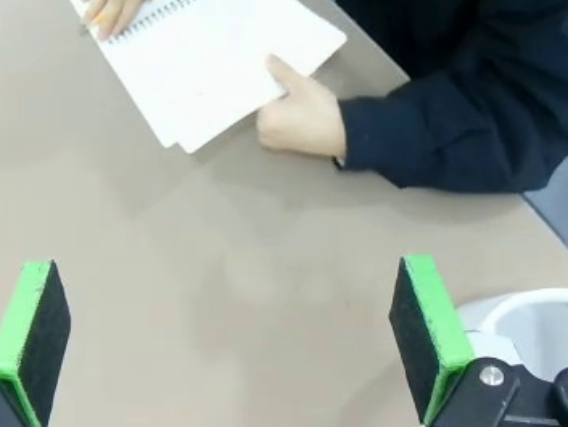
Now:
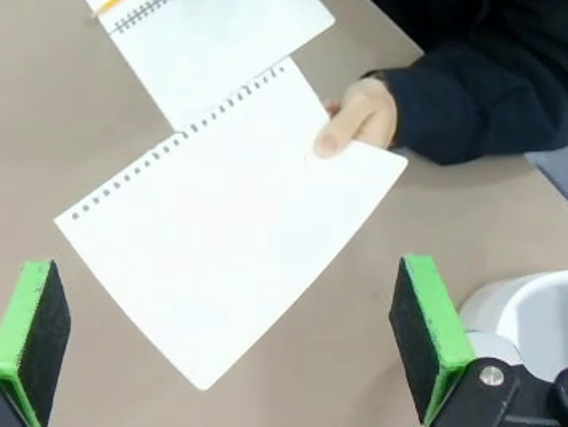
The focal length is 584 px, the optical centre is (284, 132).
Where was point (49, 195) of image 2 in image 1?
[39, 207]
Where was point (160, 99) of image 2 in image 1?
[150, 116]
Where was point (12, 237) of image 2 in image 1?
[1, 247]
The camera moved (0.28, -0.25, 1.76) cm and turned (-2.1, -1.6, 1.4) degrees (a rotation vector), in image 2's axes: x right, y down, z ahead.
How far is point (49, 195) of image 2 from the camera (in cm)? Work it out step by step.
Same point in image 1: (39, 207)
Lens distortion: too large to triangulate
Depth by eye: about 60.6 cm
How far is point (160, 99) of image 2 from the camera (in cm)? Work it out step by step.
Same point in image 1: (150, 116)
Lens distortion: small
Without the rotation = (150, 116) rotated by (2.1, 1.6, -1.4) degrees = (166, 98)
Parallax in x = 166 - 160 = 6 px, too small to triangulate
Depth by eye: about 63.0 cm
